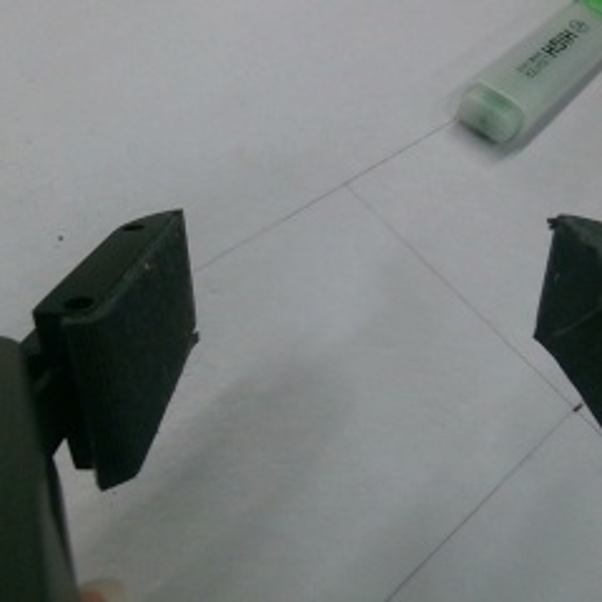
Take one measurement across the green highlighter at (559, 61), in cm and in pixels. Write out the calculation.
Real size ≈ 2.3 cm
Edge pixels: (534, 34), (578, 82)
Apparent size = √((578 − 534)² + (82 − 34)²) = 65 px
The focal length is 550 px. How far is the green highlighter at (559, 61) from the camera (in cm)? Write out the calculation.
Depth = focal length × real size / apparent size = 550 × 2.3 / 65 = 19.5 cm
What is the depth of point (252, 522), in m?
0.121
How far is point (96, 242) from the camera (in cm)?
15.3
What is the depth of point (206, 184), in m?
0.167
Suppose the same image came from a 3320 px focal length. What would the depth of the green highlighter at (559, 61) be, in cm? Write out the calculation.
Depth = focal length × real size / apparent size = 3320 × 2.3 / 65 = 117.5 cm
